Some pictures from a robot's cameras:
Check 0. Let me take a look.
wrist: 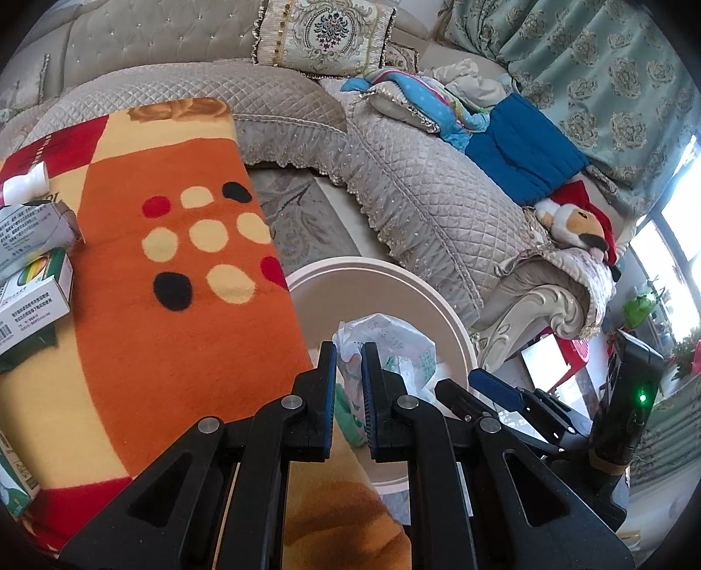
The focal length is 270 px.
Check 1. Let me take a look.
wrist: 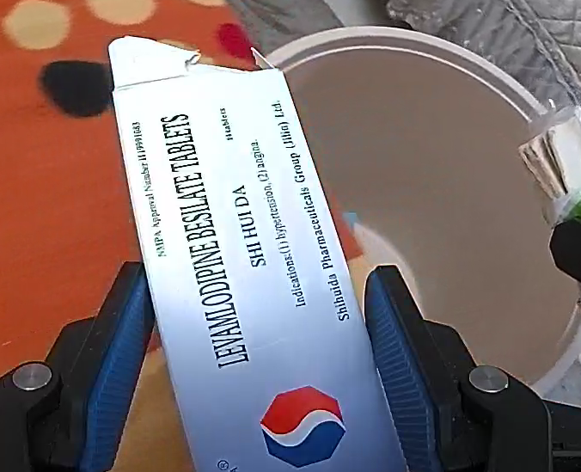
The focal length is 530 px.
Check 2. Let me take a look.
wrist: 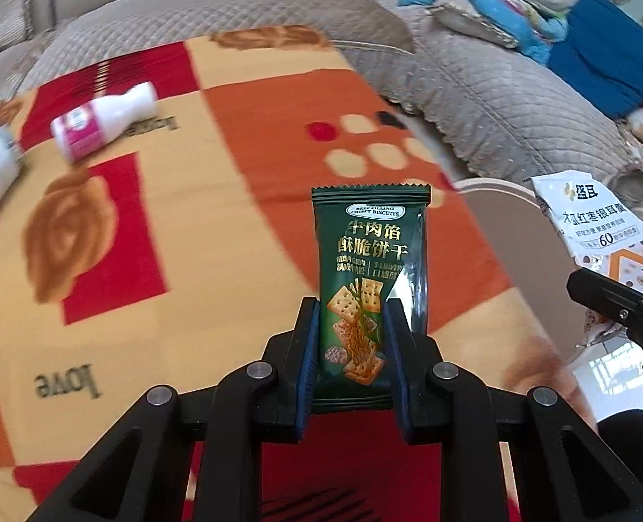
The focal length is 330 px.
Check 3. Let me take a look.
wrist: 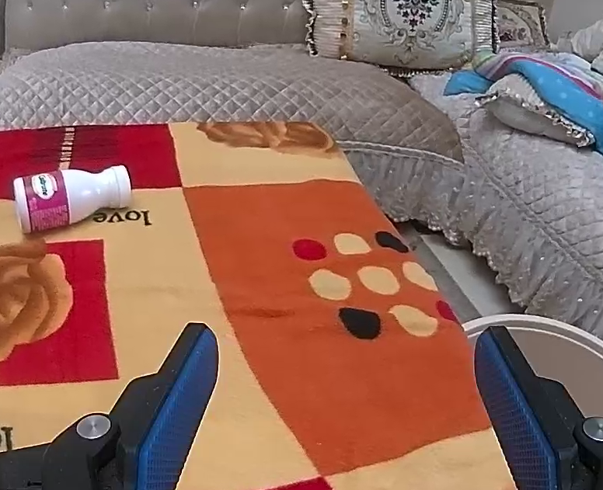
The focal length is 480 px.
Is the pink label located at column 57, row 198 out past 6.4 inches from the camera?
yes
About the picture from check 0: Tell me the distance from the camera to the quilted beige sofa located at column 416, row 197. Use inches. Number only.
28.5
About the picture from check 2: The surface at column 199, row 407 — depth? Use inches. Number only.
2.9
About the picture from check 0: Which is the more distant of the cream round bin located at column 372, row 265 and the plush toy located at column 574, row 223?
plush toy
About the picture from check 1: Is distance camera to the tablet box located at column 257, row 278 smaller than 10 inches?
yes
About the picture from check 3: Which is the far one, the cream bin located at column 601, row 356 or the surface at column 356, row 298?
cream bin located at column 601, row 356
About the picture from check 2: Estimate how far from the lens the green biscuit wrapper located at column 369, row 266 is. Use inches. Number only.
4.6
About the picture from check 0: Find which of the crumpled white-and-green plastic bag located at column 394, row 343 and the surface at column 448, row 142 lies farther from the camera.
surface at column 448, row 142
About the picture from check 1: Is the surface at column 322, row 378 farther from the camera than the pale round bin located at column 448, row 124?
no
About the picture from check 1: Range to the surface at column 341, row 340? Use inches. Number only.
4.5
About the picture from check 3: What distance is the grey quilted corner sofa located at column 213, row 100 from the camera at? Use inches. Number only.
42.6
